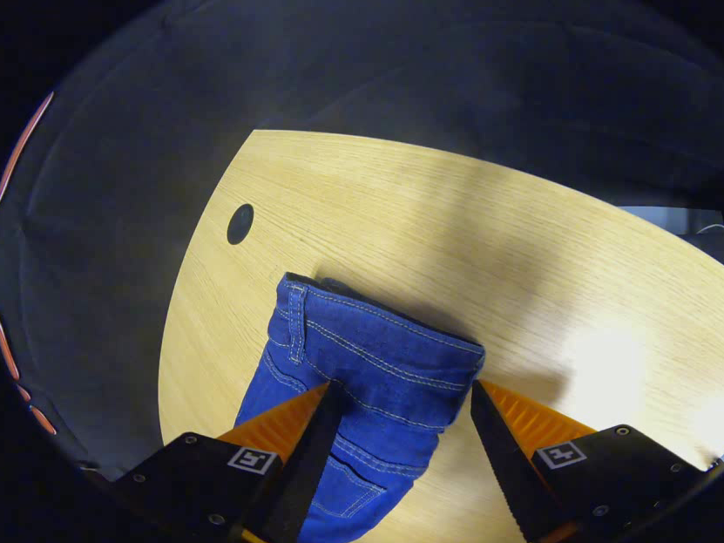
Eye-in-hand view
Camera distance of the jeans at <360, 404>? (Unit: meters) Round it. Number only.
0.15
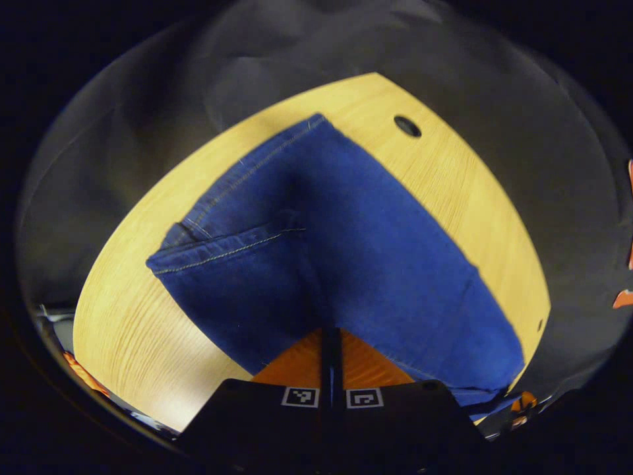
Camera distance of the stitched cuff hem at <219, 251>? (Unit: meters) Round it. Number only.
0.16
